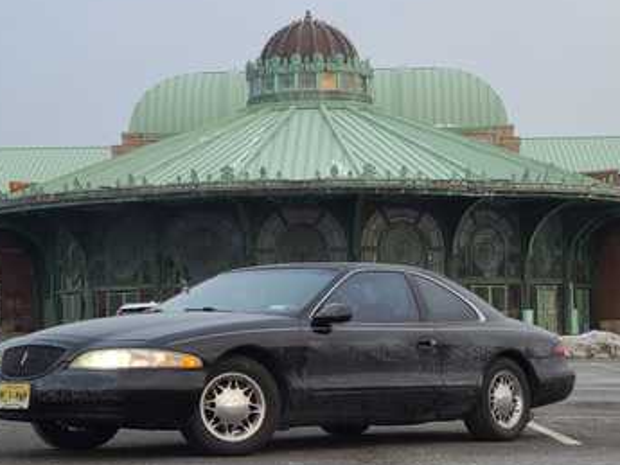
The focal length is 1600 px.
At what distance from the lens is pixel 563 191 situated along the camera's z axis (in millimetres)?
49831

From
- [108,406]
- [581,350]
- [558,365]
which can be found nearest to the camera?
[108,406]

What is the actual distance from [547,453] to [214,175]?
38048mm

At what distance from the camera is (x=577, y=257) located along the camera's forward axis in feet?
187

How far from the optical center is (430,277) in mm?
13097

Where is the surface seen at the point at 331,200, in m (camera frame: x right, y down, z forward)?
(0.67, -1.01, 50.12)

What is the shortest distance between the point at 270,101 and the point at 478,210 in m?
11.8

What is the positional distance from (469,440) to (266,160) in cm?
3872

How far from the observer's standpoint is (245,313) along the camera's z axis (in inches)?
462

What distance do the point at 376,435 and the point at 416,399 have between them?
147 cm

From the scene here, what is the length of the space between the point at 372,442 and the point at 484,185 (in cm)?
3600

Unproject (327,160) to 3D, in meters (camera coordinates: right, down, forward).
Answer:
(0.57, -2.28, 50.86)

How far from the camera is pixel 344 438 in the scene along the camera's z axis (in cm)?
1314

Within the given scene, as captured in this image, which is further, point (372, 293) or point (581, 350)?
point (581, 350)

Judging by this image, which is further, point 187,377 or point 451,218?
point 451,218

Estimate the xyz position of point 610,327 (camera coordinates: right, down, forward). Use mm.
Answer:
(11073, 3513, 58877)

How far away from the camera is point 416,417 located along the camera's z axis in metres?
12.3

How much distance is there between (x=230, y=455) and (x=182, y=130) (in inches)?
2740

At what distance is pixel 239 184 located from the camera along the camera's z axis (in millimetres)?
47111

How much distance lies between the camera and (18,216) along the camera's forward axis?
177 feet

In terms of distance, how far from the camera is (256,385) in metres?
11.2

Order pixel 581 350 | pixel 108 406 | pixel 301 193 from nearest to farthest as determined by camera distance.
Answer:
pixel 108 406 < pixel 581 350 < pixel 301 193

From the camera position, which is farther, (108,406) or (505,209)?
(505,209)
